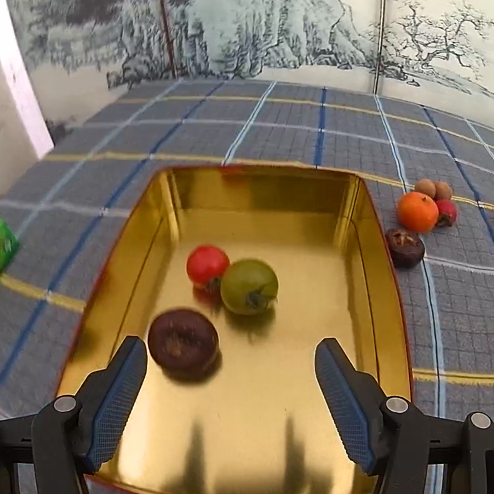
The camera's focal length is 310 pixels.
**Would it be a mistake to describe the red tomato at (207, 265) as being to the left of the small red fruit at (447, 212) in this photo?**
no

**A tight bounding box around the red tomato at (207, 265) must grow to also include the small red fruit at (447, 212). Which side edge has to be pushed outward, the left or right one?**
right

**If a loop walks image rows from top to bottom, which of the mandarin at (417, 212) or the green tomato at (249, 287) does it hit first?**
the mandarin

